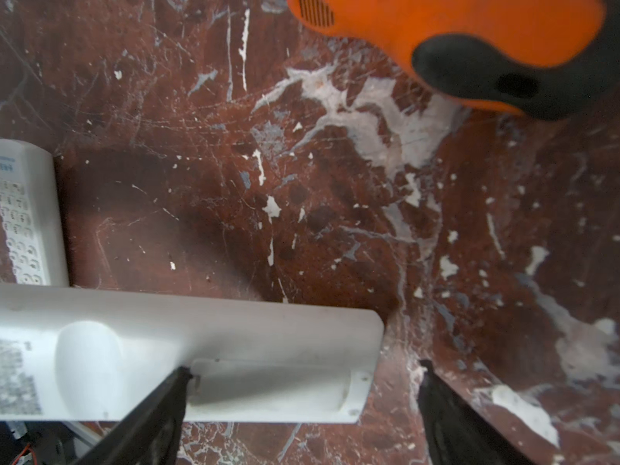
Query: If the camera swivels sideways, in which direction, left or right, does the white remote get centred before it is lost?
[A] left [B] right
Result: A
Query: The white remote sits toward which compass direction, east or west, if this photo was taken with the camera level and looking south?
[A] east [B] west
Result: A
